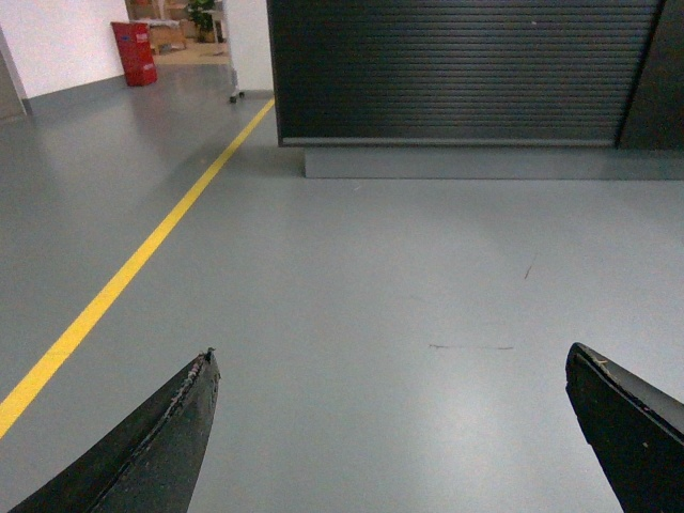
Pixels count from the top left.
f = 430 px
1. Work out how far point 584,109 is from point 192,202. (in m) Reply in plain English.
Point 584,109 and point 192,202 sit about 1.507 m from each other.
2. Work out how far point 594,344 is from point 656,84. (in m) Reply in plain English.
Point 594,344 and point 656,84 sit about 1.181 m from each other.
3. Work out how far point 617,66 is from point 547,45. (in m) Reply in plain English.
Point 617,66 and point 547,45 sit about 0.274 m from each other.
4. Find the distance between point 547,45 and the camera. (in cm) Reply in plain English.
The estimated depth of point 547,45 from the camera is 150.7 cm.
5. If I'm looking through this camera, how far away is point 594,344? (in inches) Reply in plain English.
In camera coordinates, point 594,344 has a depth of 37.0 in.
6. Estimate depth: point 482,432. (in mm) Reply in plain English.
Point 482,432 has a depth from the camera of 751 mm.
